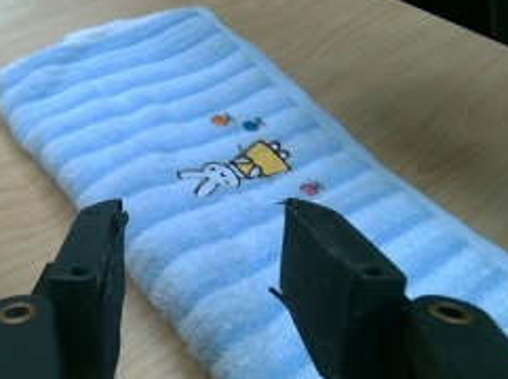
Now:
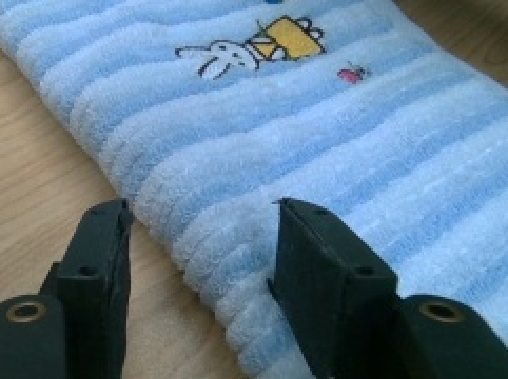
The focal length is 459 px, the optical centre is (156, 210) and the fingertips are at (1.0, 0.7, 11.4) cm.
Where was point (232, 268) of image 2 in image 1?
[221, 342]
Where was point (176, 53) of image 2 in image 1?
[177, 176]
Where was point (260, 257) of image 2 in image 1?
[241, 334]
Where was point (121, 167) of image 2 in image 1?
[140, 267]
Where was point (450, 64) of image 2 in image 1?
[384, 179]
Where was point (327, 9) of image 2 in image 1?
[292, 134]
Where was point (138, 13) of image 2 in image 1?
[148, 144]
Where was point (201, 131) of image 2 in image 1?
[197, 239]
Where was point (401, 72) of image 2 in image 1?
[347, 187]
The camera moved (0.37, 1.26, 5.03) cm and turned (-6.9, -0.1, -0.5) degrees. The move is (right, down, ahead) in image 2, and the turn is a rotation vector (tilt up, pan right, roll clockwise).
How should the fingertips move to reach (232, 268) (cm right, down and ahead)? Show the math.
Match in image 1: (221, 342)
Lens distortion: small, but the point shifts too little to triangulate reliably
Estimated depth ≈ 10.9 cm
Right of the camera = (x - centre x) * depth / focal length = (232 - 156) * 10.9 / 459 = 1.8 cm
Down from the camera = (y - centre y) * depth / focal length = (268 - 210) * 10.9 / 459 = 1.4 cm
Offset = (right, down, depth) - fingertips = (1.8, 1.4, 10.9) - (1.0, 0.7, 11.4) = (0.8, 0.7, -0.5) cm
Would the fingertips close on that exact spot? yes
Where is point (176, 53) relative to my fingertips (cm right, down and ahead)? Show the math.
Match in image 1: (177, 176)
Lens distortion: small
With the camera's turn undone = (177, 176) rotated by (6.9, 0.1, 0.5) degrees = (179, 120)
Shift in y = 120 - 53 = 67 px
Pixels from centre = 120 - 210 = -90 px
Depth = (focal length * move down - pixels from centre * move ahead) / shift = (459 * 1.26 - (-90) * 5.03) / 67 = (578.34 - (-452.7)) / 67 = 1031.04 / 67 = 15.4 cm
Right of the camera = (x - centre x) * depth / focal length = (176 - 156) * 15.4 / 459 = 0.7 cm
Down from the camera = (y - centre y) * depth / focal length = (53 - 210) * 15.4 / 459 = -5.3 cm
Offset = (right, down, depth) - fingertips = (0.7, -5.3, 15.4) - (1.0, 0.7, 11.4) = (-0.3, -6.0, 4.0) cm
Would the fingertips close on that exact spot? no
